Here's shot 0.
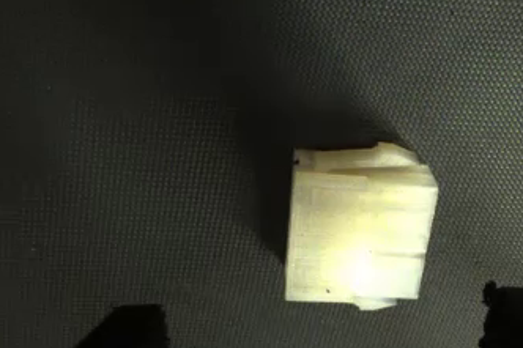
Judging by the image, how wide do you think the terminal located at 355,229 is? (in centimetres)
2.4cm.
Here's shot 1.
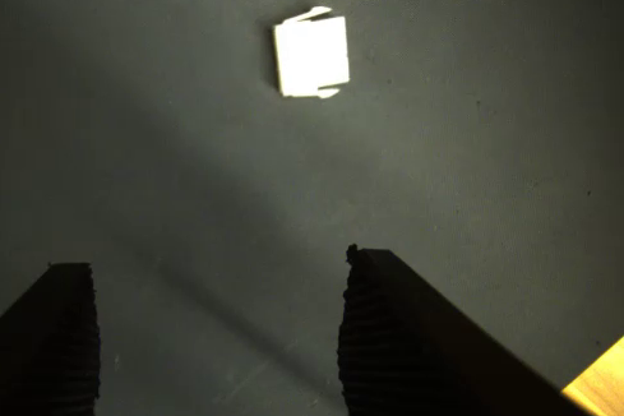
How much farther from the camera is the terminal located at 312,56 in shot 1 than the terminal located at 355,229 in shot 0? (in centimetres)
9.9cm.
